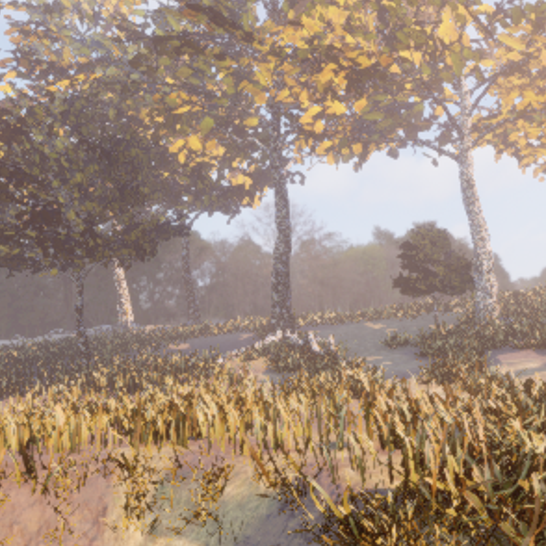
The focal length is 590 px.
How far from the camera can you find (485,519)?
8.97 meters

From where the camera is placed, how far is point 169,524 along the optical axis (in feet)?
39.4

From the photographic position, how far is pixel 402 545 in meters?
8.33

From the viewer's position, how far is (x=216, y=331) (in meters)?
52.3

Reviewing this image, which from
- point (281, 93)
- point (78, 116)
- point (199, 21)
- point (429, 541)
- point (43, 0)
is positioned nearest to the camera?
point (429, 541)

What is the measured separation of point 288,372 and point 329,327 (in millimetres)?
15443

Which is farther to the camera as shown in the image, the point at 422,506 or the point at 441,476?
the point at 441,476

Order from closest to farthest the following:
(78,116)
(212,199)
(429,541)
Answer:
(429,541) < (78,116) < (212,199)

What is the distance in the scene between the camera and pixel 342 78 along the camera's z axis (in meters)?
34.0

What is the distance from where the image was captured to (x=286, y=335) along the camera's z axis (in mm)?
40581

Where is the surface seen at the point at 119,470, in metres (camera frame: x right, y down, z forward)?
(-3.45, 4.30, 13.32)

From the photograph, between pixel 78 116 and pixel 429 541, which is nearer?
pixel 429 541

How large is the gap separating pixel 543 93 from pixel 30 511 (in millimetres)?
36980

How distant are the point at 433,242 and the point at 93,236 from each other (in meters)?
20.4

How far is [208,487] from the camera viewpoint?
12.3m

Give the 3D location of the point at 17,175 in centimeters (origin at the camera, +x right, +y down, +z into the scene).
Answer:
(-1517, -585, 3359)

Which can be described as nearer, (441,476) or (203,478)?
(441,476)

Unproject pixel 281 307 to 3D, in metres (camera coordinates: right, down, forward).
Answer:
(0.37, 2.17, 41.88)

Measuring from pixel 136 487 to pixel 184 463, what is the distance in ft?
3.68

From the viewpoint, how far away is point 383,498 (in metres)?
9.54

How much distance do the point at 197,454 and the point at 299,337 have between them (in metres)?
25.1

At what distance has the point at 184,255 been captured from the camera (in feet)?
185

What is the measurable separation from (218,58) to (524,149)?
23911mm
